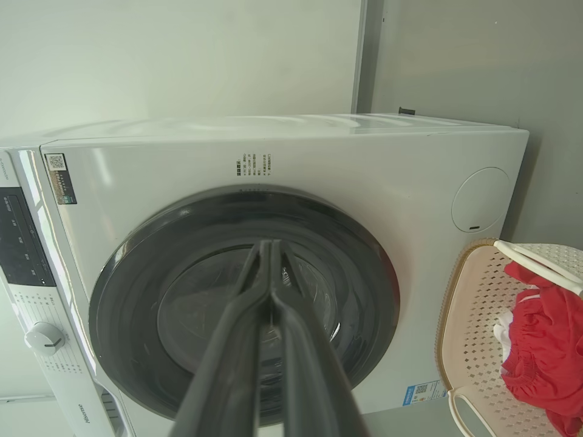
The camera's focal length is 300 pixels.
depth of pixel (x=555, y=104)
Estimated at 452 mm.
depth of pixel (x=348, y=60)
Estimated at 983 mm.
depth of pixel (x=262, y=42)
Estimated at 923 mm.
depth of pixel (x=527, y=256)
Estimated at 333 mm.
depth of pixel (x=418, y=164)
Estimated at 447 mm.
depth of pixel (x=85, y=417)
Estimated at 560 mm.
